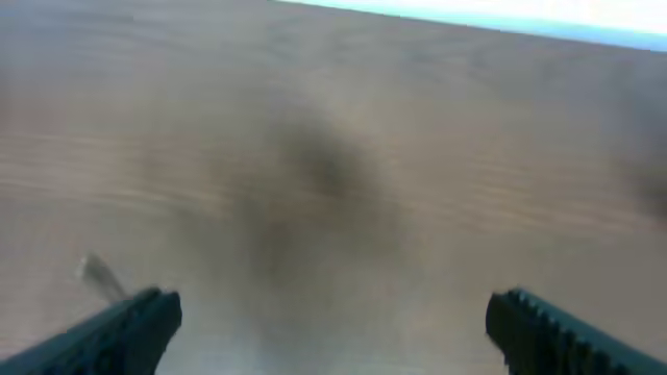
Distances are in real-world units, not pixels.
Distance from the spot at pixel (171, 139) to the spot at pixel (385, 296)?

Roughly 278 millimeters.

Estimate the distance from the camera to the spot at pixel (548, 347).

It's about 72 millimeters away.

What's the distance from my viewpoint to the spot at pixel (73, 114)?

It's roughly 364 millimeters from the lens.

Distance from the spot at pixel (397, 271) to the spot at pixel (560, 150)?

roughly 276 millimeters

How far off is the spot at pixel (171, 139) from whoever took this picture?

About 366 millimeters from the camera.

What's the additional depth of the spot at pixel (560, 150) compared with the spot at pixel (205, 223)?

96 millimeters.

